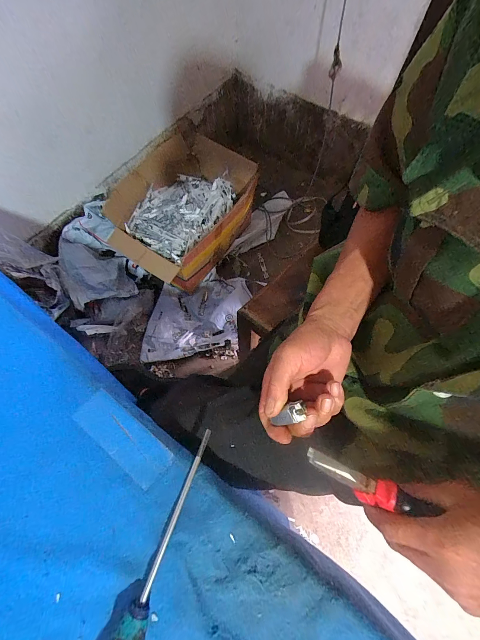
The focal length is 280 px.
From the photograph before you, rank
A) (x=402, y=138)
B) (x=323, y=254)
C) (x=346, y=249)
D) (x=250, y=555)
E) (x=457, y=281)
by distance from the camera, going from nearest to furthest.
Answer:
1. (x=457, y=281)
2. (x=250, y=555)
3. (x=402, y=138)
4. (x=346, y=249)
5. (x=323, y=254)

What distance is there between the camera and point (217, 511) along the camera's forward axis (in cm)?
26.5

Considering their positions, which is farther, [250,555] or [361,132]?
[361,132]

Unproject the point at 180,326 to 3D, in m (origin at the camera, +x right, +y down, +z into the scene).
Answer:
(-0.218, 0.025, 1.008)

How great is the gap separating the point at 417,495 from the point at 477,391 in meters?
0.12

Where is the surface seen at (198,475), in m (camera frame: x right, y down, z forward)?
(-0.042, 0.159, 0.282)

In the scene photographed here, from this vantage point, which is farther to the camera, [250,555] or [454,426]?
[454,426]

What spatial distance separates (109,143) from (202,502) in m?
1.23

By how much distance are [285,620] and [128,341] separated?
843 millimetres

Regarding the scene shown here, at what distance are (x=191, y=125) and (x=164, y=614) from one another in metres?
1.38

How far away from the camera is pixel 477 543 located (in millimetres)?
202

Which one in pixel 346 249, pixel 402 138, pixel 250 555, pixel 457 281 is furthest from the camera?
pixel 346 249

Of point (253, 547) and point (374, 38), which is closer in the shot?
point (253, 547)

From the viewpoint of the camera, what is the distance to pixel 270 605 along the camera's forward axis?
0.794ft

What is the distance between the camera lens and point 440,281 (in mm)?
224

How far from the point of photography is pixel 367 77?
2.788 feet

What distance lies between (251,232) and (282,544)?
101.4cm

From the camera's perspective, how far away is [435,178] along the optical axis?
0.22 m

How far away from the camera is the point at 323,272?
43.6 cm

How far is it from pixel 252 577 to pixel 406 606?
828 mm

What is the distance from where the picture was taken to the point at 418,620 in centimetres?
71.1

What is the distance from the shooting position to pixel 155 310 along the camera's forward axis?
3.335 ft

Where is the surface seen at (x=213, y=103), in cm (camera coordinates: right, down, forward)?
(-10.8, -86.7, 110.4)
